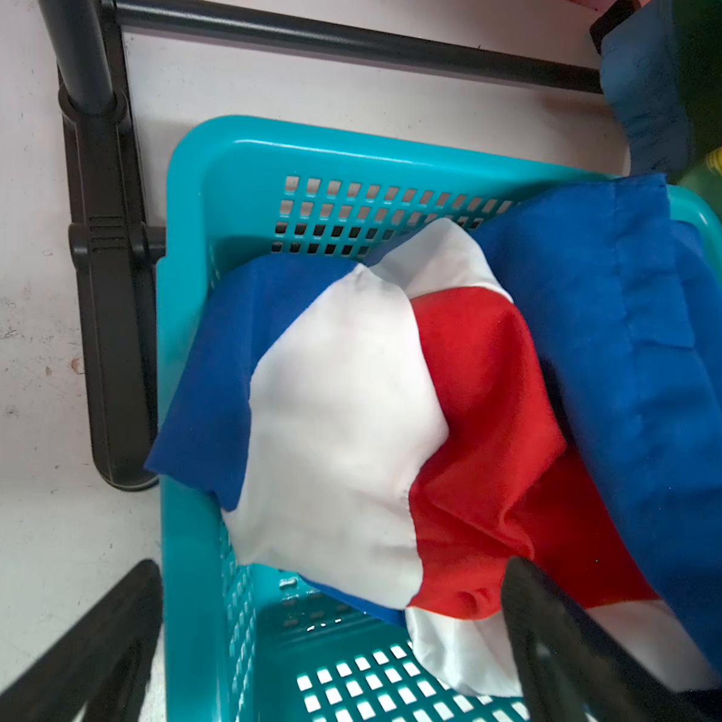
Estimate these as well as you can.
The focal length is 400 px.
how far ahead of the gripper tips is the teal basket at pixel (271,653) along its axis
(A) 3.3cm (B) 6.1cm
B
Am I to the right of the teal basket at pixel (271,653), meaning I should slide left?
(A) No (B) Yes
B
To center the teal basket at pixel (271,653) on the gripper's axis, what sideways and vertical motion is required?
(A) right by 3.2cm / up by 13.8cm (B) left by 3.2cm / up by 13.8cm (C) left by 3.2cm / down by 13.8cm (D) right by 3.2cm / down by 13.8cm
C
